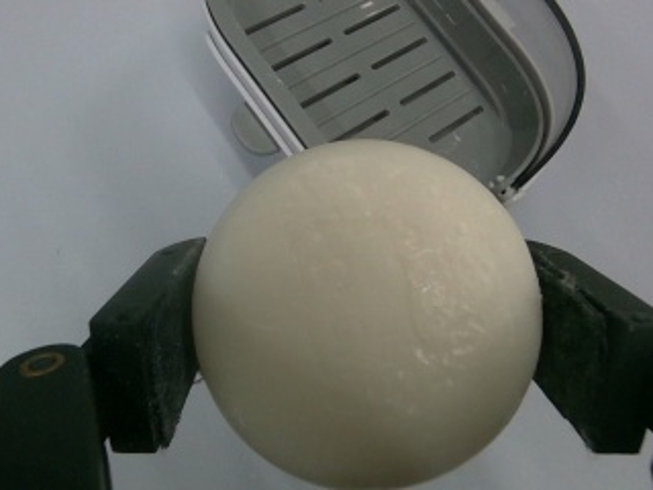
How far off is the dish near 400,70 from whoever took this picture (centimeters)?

About 15.9 centimeters from the camera.

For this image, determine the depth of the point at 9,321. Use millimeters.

Somewhere near 184 millimeters.

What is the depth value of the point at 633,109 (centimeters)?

Roughly 18.1 centimeters from the viewpoint.

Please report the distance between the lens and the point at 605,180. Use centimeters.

About 17.7 centimeters from the camera.

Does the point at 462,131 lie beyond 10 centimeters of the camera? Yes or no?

Yes

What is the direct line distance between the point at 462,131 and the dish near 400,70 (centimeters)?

The distance is about 3.1 centimeters.

